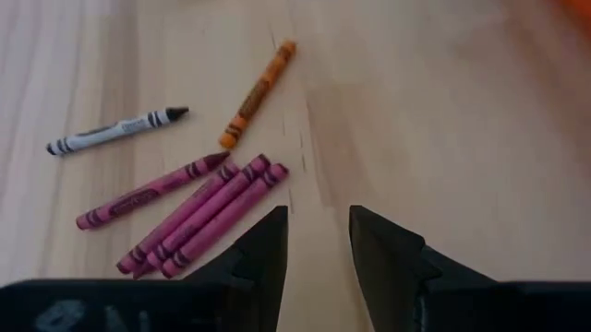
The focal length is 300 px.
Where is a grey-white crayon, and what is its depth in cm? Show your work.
Location: (116, 132)
Edge pixels: (47, 151), (188, 109)
Apparent size = √((188 − 47)² + (151 − 109)²) = 147 px
Real size ≈ 9.7 cm
Depth = focal length × real size ÷ apparent size = 300 × 9.7 ÷ 147 = 19.8 cm
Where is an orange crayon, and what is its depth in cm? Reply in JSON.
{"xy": [257, 92], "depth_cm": 18.4}
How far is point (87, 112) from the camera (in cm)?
20.4
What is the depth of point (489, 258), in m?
0.138
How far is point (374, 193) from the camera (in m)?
0.156
